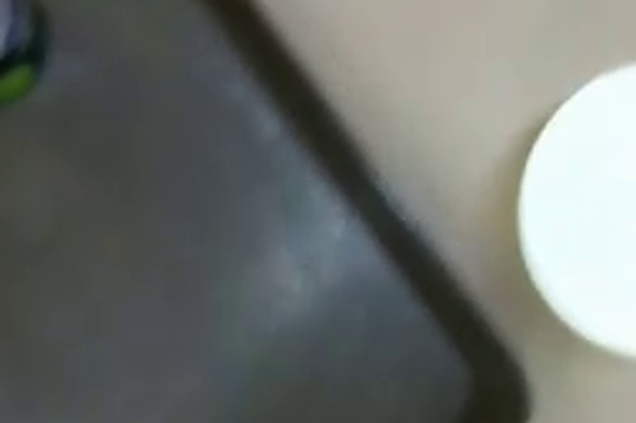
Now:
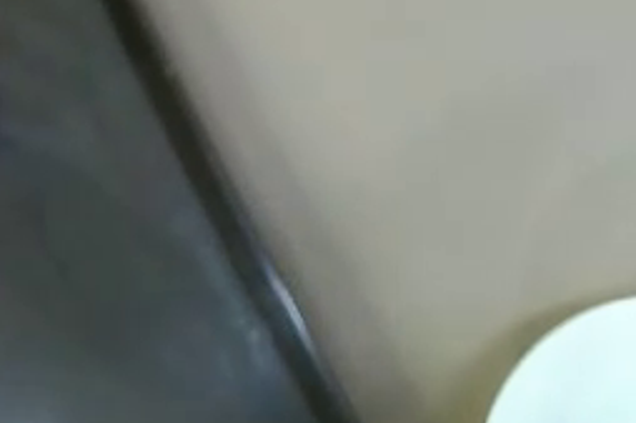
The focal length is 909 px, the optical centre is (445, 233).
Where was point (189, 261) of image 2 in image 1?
[245, 115]
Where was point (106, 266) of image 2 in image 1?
[172, 132]
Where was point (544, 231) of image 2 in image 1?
[534, 50]
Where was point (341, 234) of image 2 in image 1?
[370, 73]
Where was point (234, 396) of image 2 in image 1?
[298, 224]
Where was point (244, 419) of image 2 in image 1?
[309, 242]
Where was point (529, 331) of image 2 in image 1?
[535, 132]
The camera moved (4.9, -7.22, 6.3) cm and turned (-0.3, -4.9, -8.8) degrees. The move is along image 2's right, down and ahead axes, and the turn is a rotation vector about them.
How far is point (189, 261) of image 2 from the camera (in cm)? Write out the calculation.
In image 1: (245, 115)
Lens distortion: too large to triangulate
Estimated depth ≈ 31.8 cm
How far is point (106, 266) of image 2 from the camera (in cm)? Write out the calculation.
In image 1: (172, 132)
Lens distortion: too large to triangulate
Estimated depth ≈ 31.8 cm
